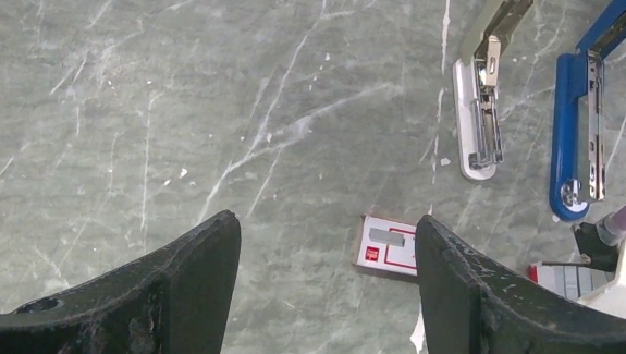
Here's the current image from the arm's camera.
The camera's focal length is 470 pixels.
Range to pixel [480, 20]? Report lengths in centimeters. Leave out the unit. 35.1
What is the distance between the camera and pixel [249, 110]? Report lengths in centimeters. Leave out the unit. 36.2
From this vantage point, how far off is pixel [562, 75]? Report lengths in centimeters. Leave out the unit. 41.1
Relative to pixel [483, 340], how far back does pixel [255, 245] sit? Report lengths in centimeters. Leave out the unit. 26.9
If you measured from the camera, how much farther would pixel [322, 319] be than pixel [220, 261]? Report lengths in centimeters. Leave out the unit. 21.8
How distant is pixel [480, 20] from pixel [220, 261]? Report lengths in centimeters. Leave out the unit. 30.6
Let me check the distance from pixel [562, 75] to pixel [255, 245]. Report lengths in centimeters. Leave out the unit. 31.1
